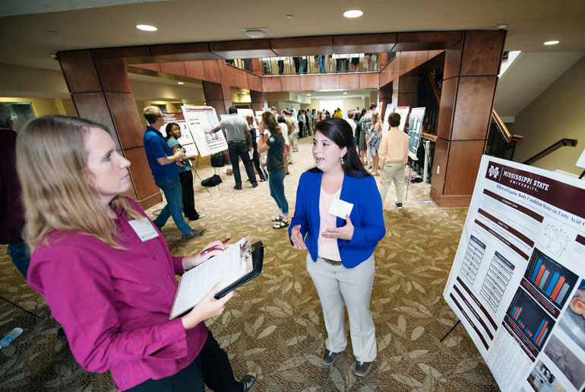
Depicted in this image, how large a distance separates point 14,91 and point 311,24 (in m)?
5.92

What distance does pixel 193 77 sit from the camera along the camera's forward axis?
6023 millimetres

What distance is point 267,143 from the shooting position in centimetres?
334

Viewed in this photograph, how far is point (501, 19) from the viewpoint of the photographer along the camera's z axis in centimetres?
288

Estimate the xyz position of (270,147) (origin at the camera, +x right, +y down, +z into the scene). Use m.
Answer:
(-0.30, -0.67, 3.33)

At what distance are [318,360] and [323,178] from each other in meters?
1.32

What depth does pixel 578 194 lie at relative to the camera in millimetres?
826

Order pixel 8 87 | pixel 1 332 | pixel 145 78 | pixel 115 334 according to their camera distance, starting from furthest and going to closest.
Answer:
pixel 145 78 → pixel 8 87 → pixel 1 332 → pixel 115 334

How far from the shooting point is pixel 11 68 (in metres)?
4.28

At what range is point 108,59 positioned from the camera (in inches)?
151

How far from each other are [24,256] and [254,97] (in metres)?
9.91

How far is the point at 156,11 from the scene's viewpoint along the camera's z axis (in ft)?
7.86

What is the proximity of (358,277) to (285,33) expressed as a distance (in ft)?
11.4

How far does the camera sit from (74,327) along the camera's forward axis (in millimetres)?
614

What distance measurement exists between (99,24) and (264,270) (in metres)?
3.31

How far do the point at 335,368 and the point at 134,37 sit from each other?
14.4 ft

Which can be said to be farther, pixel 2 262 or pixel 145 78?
pixel 145 78

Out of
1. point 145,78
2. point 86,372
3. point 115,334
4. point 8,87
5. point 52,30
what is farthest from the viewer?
point 145,78

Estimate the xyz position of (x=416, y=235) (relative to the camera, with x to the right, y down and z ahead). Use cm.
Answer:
(166, 53, 322)

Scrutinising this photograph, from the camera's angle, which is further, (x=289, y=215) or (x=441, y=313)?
(x=289, y=215)

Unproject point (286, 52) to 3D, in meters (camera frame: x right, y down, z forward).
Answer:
(-0.11, -2.33, 3.93)

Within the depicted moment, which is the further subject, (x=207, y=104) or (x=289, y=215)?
(x=207, y=104)

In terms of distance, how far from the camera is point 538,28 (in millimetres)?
3207
